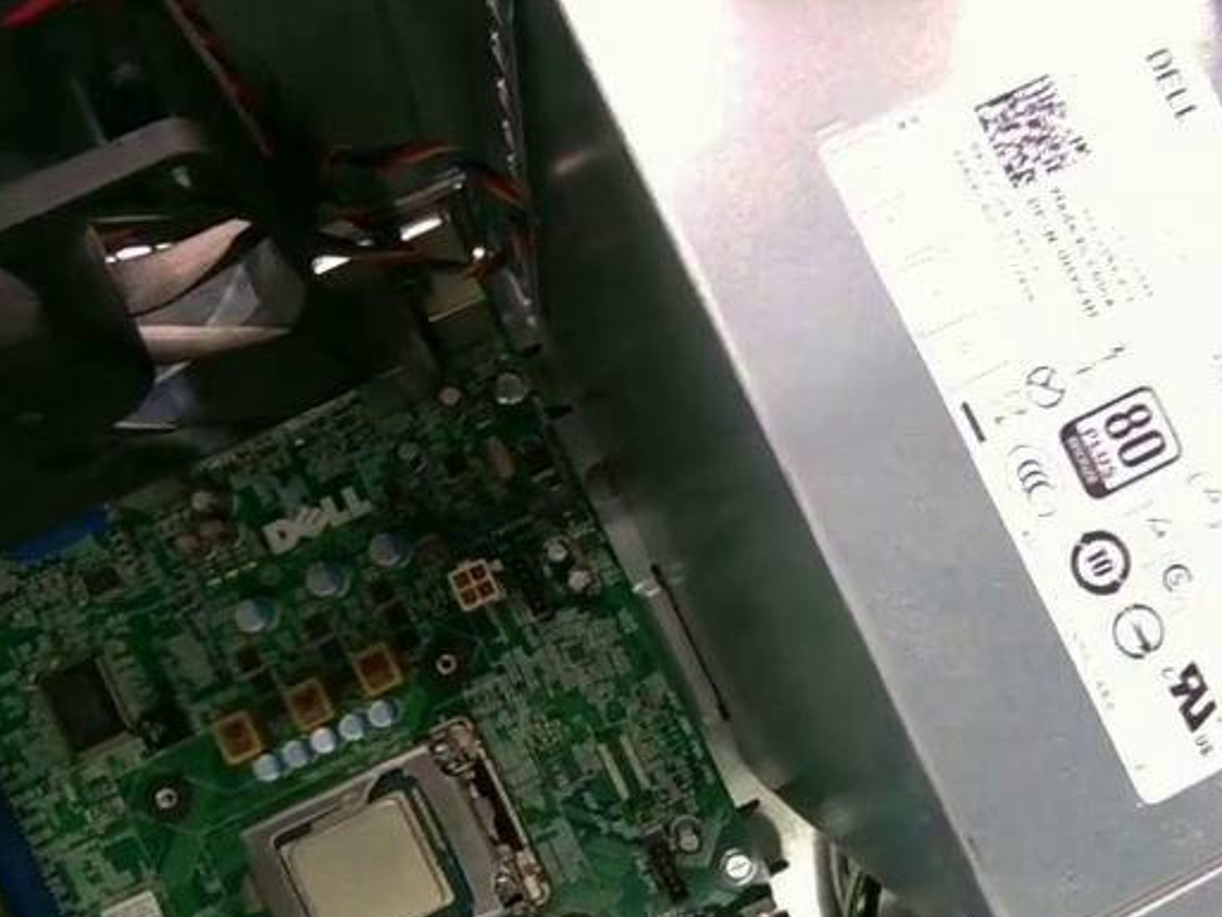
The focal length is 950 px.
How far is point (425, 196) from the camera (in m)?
0.199
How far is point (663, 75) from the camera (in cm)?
9.9
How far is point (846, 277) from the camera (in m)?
0.099
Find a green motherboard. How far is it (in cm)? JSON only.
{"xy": [341, 737], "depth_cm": 23.0}
